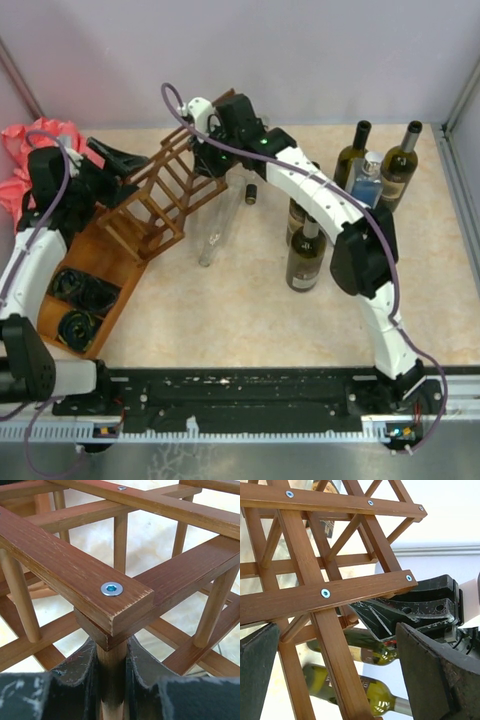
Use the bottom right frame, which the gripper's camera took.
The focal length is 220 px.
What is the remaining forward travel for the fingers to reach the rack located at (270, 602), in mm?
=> Around 9 millimetres to go.
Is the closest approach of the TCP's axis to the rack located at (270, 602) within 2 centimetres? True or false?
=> False
